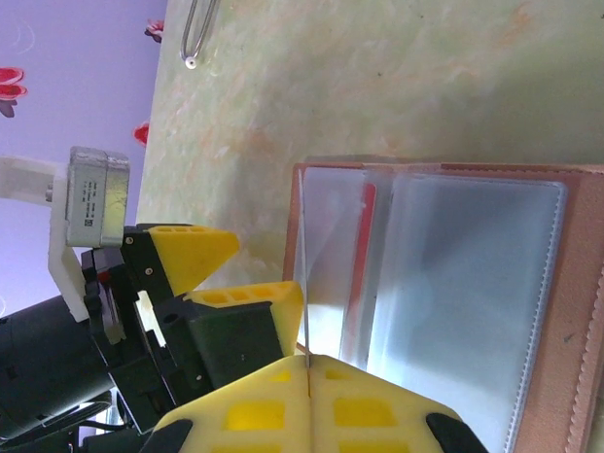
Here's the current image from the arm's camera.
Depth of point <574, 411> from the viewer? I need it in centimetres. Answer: 10.7 centimetres or so.
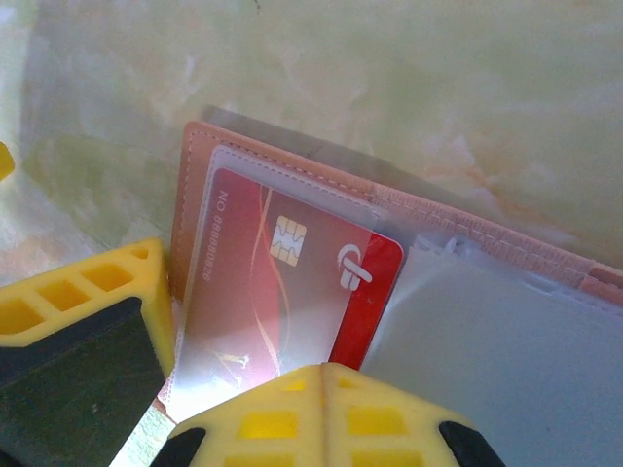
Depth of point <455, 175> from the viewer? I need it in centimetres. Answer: 8.2 centimetres or so.
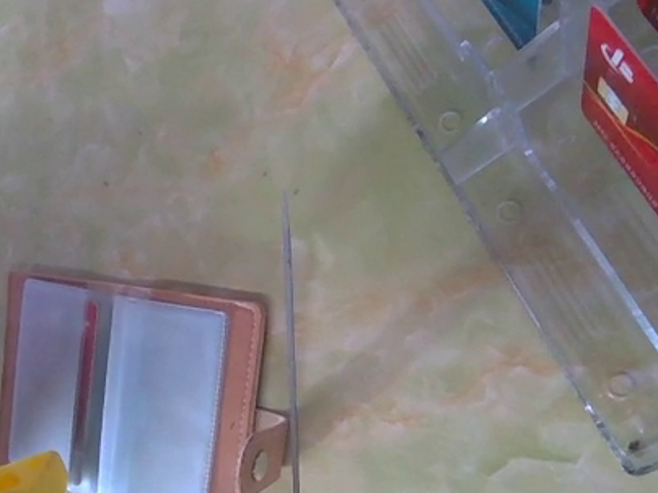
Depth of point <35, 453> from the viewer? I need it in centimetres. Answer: 30.1 centimetres or so.
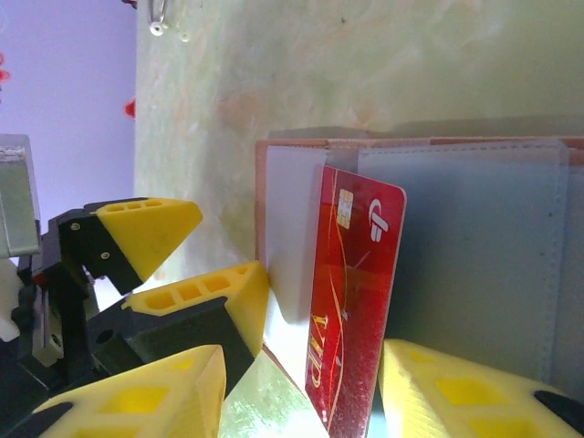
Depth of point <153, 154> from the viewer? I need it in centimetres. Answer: 41.4 centimetres or so.
